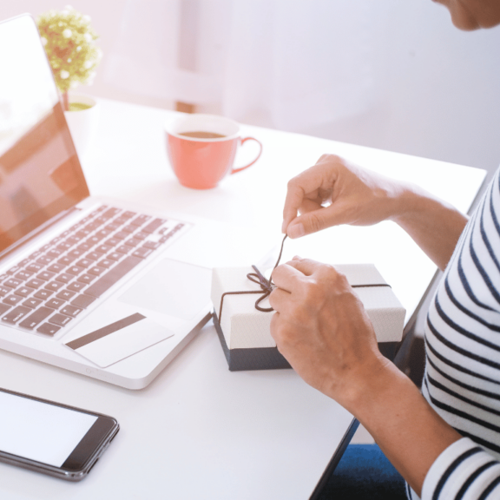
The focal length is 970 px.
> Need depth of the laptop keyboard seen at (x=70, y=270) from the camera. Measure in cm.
Approx. 83.8 cm
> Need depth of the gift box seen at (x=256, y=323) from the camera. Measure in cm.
Approx. 71.2 cm
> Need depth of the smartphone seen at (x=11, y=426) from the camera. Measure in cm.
Approx. 67.1 cm
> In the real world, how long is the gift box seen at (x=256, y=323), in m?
Approx. 0.142 m
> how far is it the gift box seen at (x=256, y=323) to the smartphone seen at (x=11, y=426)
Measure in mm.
Approx. 192 mm
